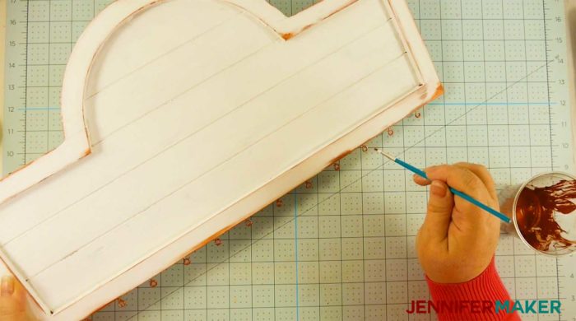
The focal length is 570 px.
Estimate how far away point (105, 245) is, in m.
0.61
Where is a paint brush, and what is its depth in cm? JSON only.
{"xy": [452, 189], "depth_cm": 58.5}
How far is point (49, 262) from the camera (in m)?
0.60
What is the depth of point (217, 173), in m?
0.63
